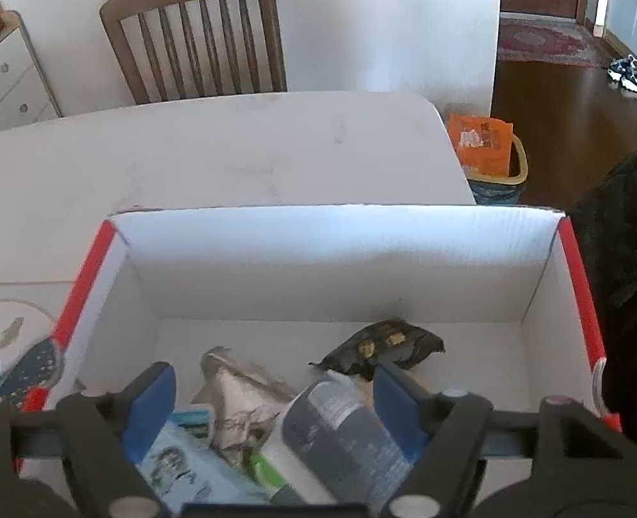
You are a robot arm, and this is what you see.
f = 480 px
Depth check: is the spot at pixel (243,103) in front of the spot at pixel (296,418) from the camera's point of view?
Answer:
no
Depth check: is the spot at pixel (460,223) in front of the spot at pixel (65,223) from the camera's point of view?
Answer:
yes
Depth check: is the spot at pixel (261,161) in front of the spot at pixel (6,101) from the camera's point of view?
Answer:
yes
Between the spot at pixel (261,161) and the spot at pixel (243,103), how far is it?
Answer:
12.3 cm
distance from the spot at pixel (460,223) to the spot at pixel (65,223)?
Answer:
38.3 cm
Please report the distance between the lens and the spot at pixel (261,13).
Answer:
99.9 cm
